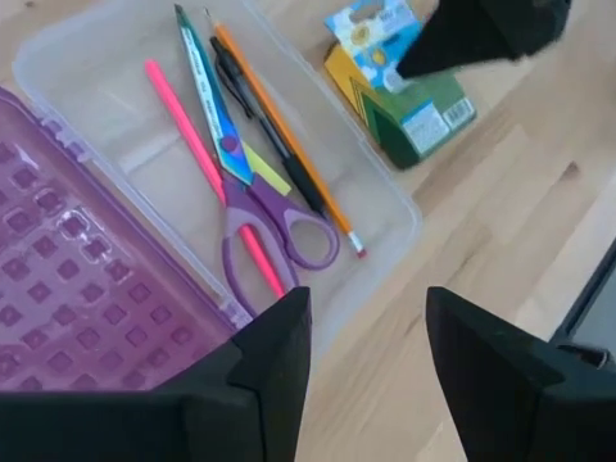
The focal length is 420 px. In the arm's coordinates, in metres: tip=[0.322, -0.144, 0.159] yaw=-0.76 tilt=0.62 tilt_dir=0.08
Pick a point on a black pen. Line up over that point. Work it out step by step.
Black pen: at (256, 111)
Going straight down, the gripper lands at: (239, 291)
Error right in the picture: about 0.009 m
Error up in the picture: about 0.115 m
Picture right, in the arm's axes = (cos(yaw), sin(yaw)) = (cos(-0.76), sin(-0.76)) = (0.725, -0.689)
Picture up, in the arm's axes = (-sin(yaw), cos(yaw)) = (0.689, 0.725)
Move = error right * picture right + error up * picture up = 0.009 * (0.725, -0.689) + 0.115 * (0.689, 0.725) = (0.086, 0.077) m
Goal = tip + move = (0.322, -0.144) + (0.086, 0.077) = (0.408, -0.067) m
Length of the move = sqrt(0.086^2 + 0.077^2) = 0.115 m
Lined up before moving (within 0.02 m)? 0.115 >= 0.02, so no
